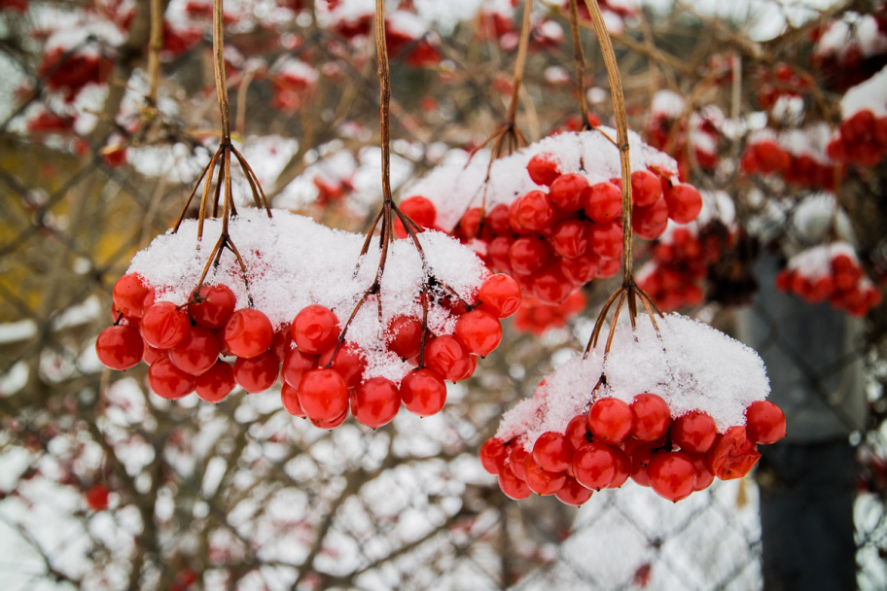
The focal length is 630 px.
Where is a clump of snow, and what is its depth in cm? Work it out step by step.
Position in the image: (314, 275)
Opposite edges: (139, 252), (475, 295)
Apparent size = √((475 - 139)² + (295 - 252)²) = 339 px
Physical size ≈ 6.8 cm
Distance = focal length · physical size / apparent size = 630 · 6.8 / 339 = 12.6 cm
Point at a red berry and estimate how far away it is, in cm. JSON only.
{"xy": [732, 454], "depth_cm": 12.6}
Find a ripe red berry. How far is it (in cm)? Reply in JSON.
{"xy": [323, 395], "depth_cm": 11.2}
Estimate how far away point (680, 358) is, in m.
0.13
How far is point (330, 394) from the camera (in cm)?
11.2
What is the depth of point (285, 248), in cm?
12.9
